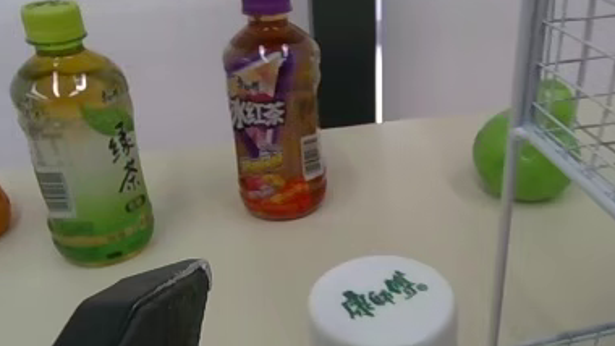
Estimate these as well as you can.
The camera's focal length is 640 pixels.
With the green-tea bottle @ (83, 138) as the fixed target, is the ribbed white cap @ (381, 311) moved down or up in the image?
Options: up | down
up
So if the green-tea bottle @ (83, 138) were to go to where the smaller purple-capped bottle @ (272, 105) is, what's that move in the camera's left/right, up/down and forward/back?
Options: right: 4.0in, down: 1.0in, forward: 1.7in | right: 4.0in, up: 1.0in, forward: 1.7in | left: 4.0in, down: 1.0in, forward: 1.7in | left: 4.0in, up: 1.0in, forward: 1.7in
right: 4.0in, up: 1.0in, forward: 1.7in
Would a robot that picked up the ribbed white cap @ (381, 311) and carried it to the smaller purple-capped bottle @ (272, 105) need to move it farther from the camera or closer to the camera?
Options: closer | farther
farther
